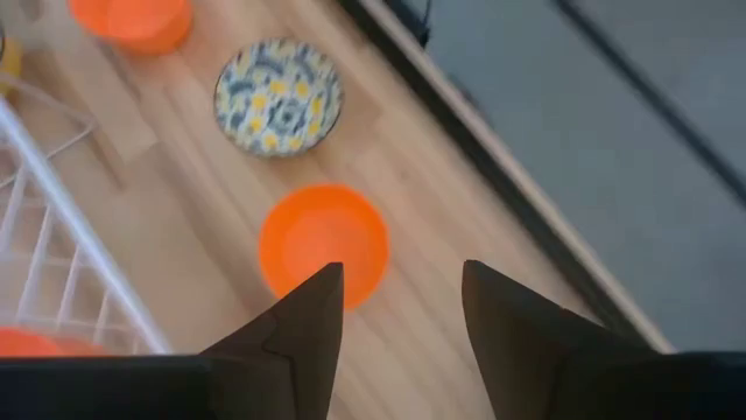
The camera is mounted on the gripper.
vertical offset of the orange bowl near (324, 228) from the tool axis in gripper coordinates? 9.5 cm down
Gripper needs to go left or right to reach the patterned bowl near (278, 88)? Left
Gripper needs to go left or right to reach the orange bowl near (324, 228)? Left
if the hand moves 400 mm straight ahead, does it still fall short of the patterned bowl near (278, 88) No
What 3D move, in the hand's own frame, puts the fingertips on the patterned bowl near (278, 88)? 10.9 cm left, 3.9 cm up and 32.8 cm forward
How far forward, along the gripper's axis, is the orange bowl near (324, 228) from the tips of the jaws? Approx. 26.2 cm
